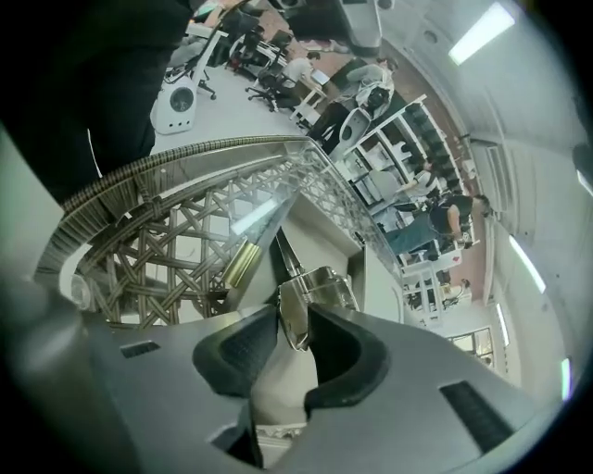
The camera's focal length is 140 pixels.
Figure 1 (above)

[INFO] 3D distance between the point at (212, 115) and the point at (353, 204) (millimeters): 1671
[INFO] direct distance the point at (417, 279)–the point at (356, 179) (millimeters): 2682
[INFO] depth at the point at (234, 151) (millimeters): 192
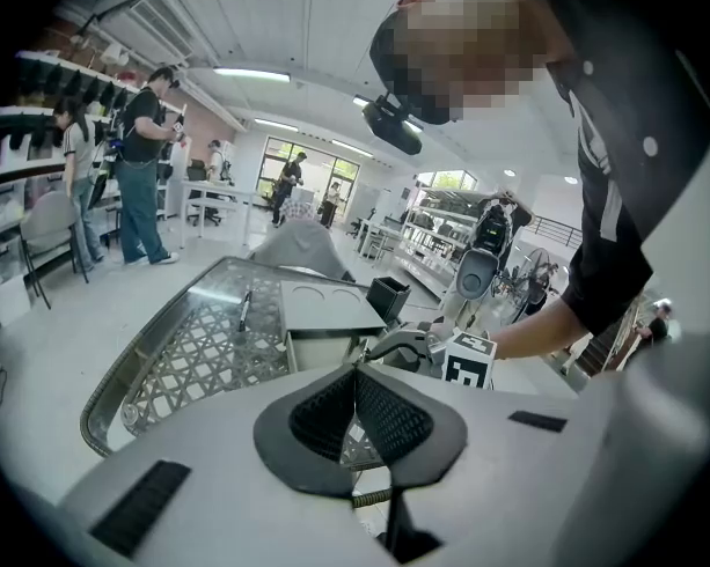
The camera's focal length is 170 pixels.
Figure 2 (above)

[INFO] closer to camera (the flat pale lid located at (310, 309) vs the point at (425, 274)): flat pale lid located at (310, 309)
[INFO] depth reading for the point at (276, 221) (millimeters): 3619
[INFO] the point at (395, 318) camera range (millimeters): 536
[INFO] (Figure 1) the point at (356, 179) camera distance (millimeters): 2277
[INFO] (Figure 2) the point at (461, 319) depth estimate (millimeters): 1646
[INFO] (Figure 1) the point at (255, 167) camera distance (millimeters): 215
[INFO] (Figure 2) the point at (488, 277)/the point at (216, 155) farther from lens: point at (216, 155)
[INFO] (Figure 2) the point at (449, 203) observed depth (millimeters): 2691
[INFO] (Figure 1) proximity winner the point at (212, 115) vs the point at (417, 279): point at (212, 115)
